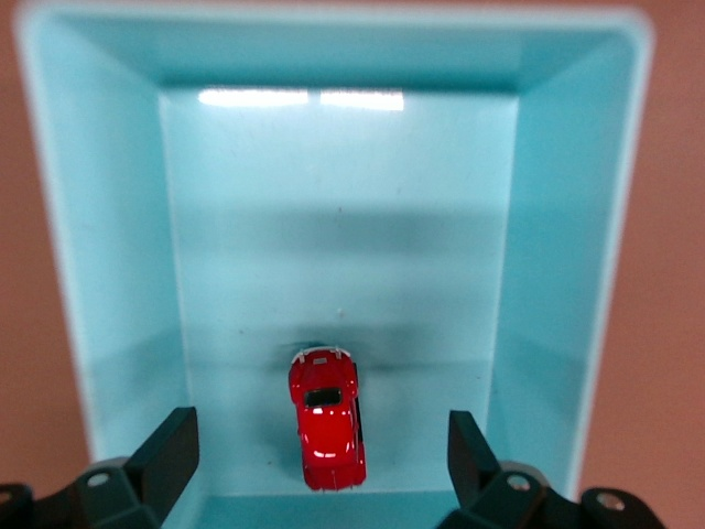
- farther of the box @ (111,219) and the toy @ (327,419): toy
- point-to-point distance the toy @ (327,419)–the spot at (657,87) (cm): 29.5
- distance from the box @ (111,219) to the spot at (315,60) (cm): 13.0
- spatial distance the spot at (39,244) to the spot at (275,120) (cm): 17.2
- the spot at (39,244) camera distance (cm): 27.1
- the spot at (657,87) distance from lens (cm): 26.8
